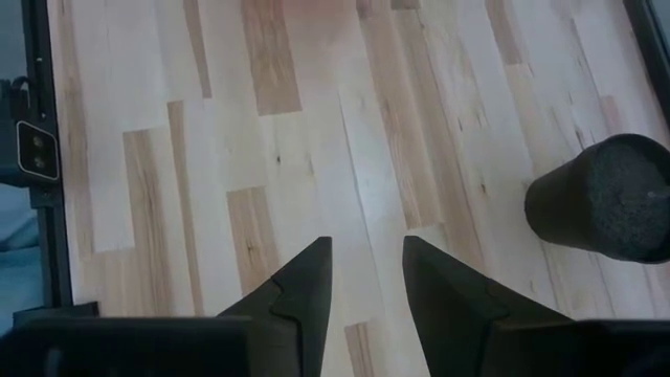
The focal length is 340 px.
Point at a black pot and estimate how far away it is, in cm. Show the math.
Position in the image: (606, 204)
Edge pixels: (597, 143), (597, 252)
Size in pixels = 252 - 143 = 109 px
Physical size ≈ 10.2 cm
Depth = focal length × physical size / size in pixels = 340 × 10.2 / 109 = 31.8 cm
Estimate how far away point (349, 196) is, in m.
0.359
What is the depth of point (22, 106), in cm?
28.6
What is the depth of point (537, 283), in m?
0.384
